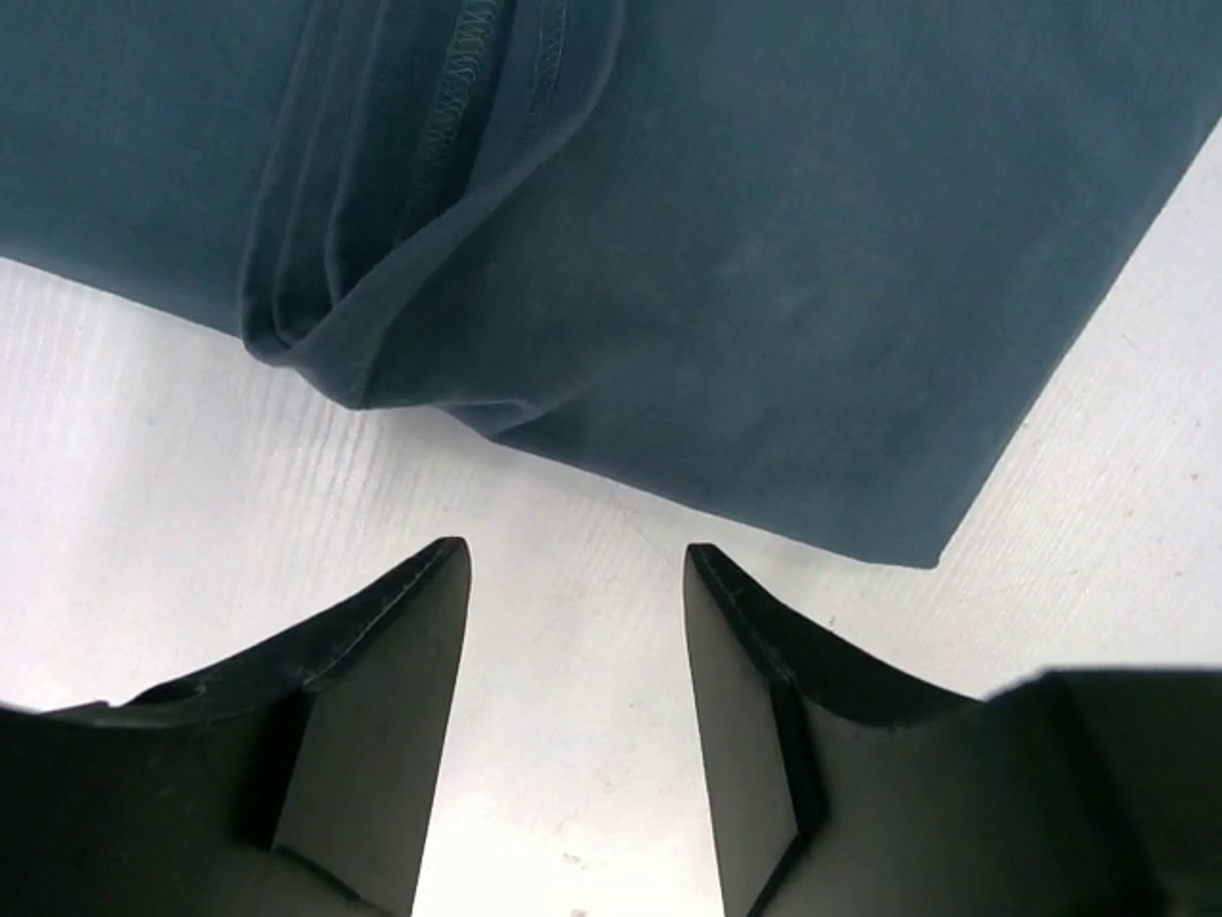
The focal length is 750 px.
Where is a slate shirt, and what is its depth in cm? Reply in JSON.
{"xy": [760, 262], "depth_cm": 19.1}
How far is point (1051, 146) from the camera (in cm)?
19.4
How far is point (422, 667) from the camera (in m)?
0.117
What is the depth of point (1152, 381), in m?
0.236
